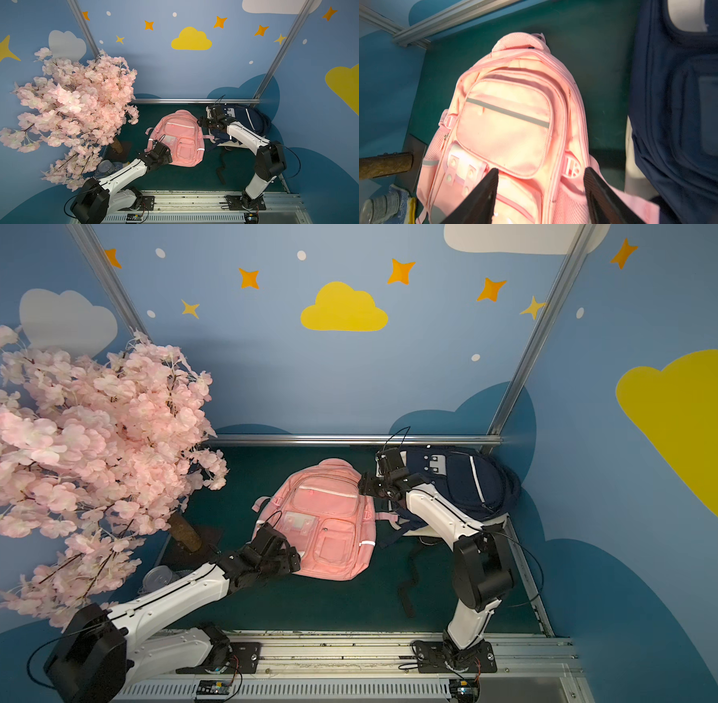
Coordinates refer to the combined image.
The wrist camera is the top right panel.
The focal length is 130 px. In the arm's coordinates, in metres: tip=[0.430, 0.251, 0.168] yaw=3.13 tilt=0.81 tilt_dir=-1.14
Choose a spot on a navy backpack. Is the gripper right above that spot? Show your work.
Navy backpack: at (674, 97)
Where the gripper would land: (570, 163)
Gap right in the image ≈ 0.128 m
Gap up in the image ≈ 0.076 m
Image right, in the arm's axes = (cos(yaw), sin(yaw)) = (cos(3.13), sin(3.13)) = (-1.000, 0.012)
Image up, in the arm's axes = (-sin(yaw), cos(yaw)) = (-0.012, -1.000)
Move = gap right × image right + gap up × image up = 0.128 × (-1.000, 0.012) + 0.076 × (-0.012, -1.000) = (-0.129, -0.074) m
New position = tip + move = (0.430, 0.251) + (-0.129, -0.074) = (0.301, 0.177) m
Length of the move = √((-0.129)² + (-0.074)²) = 0.149 m
Lined up (within 0.02 m)? 0.149 ≥ 0.02, so no
